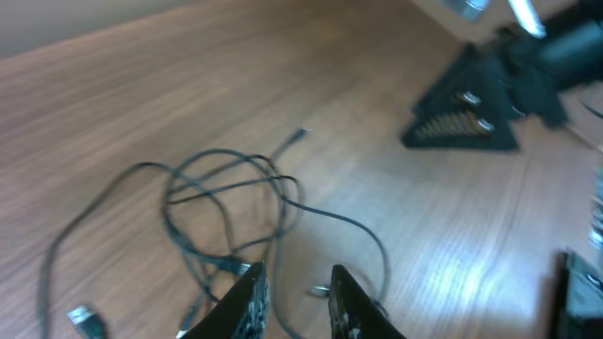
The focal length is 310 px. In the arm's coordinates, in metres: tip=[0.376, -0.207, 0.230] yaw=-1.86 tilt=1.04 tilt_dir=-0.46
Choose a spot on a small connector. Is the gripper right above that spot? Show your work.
Small connector: pixel (85, 311)
Where the gripper would land: (227, 331)
Error right in the picture: about -0.125 m
Error up in the picture: about 0.011 m
Picture right, in the arm's axes = (cos(yaw), sin(yaw)) = (cos(-1.86), sin(-1.86)) = (-0.285, -0.958)
Picture up, in the arm's axes = (-sin(yaw), cos(yaw)) = (0.958, -0.285)
Move = error right * picture right + error up * picture up = -0.125 * (-0.285, -0.958) + 0.011 * (0.958, -0.285) = (0.046, 0.117) m
Goal = tip + move = (0.376, -0.207) + (0.046, 0.117) = (0.422, -0.090) m
Length of the move = sqrt(0.046^2 + 0.117^2) = 0.126 m
Lined up (within 0.02 m)? 0.126 >= 0.02, so no
